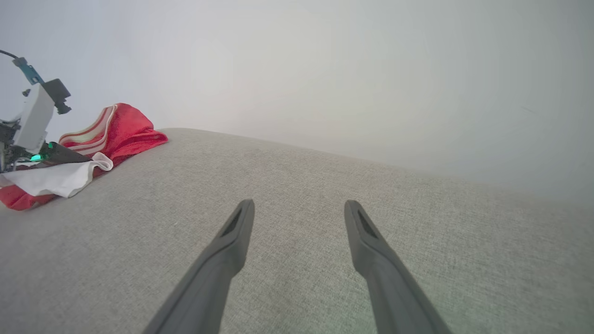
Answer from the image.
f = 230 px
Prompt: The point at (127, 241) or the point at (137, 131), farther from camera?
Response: point at (137, 131)

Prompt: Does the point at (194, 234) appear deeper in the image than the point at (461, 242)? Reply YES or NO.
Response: YES

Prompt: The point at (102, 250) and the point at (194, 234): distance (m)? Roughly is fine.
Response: 0.08

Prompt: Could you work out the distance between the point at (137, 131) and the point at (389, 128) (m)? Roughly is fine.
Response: 0.44

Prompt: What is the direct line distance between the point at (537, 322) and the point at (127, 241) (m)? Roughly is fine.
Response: 0.30

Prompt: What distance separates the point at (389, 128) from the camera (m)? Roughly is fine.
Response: 0.42

